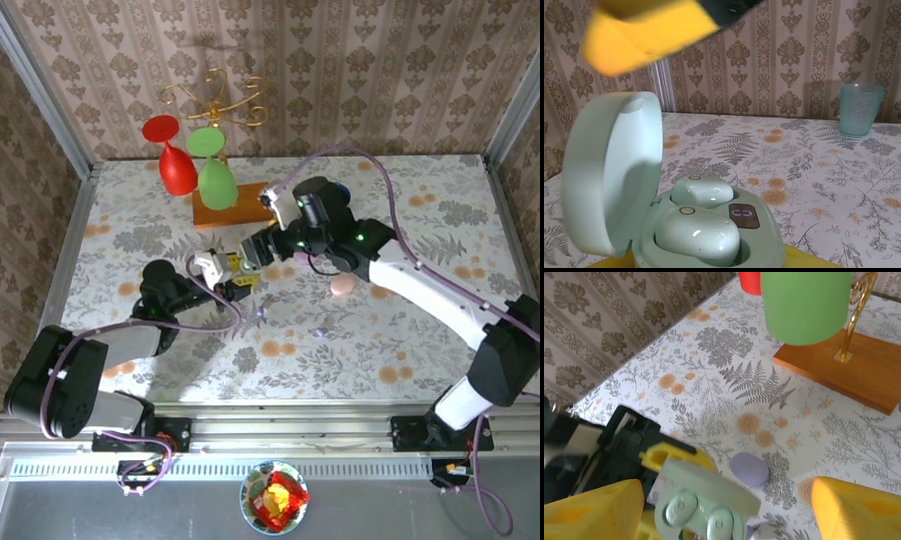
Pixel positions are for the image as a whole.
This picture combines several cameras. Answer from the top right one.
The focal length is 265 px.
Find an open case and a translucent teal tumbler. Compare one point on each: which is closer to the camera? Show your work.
Open case: at (710, 267), depth ~ 5.5 cm
Translucent teal tumbler: at (861, 108), depth ~ 52.3 cm
Depths: 5.5 < 52.3
Answer: open case
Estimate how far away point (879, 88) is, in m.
0.530
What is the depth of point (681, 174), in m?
0.504
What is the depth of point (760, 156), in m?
0.532
